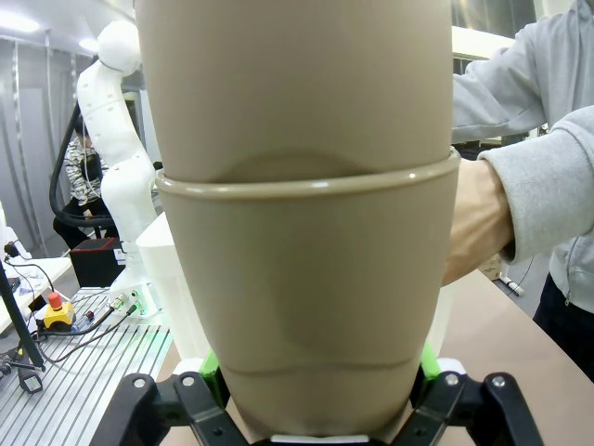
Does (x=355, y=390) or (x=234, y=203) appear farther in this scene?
(x=355, y=390)

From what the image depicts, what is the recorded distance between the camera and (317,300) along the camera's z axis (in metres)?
0.07

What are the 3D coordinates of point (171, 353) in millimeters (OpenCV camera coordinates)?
(-194, 183, 467)

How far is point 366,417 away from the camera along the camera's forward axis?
88 mm

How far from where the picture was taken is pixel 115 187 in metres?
0.68

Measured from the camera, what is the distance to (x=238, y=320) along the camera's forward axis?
74mm

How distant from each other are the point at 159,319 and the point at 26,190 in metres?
3.45

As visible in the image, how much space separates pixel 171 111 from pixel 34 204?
4220 millimetres

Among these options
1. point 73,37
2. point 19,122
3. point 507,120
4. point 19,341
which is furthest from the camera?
point 73,37

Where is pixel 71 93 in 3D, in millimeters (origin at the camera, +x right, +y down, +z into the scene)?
(-3102, -1938, 3572)

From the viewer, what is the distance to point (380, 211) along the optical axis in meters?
0.06

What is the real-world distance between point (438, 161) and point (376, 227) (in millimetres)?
20

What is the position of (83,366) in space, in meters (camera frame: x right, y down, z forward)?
(-0.485, 0.301, 0.610)

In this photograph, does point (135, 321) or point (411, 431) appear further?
point (135, 321)

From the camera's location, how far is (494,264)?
2.16m

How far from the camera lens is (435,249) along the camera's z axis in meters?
0.07

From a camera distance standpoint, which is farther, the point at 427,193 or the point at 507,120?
the point at 507,120

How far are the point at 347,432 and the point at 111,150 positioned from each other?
779 mm

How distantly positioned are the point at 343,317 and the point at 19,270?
46.50 inches

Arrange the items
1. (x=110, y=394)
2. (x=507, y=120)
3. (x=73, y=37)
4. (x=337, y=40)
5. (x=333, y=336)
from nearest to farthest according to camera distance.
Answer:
(x=337, y=40)
(x=333, y=336)
(x=507, y=120)
(x=110, y=394)
(x=73, y=37)

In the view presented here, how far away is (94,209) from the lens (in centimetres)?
266.1

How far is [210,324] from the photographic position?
0.268ft
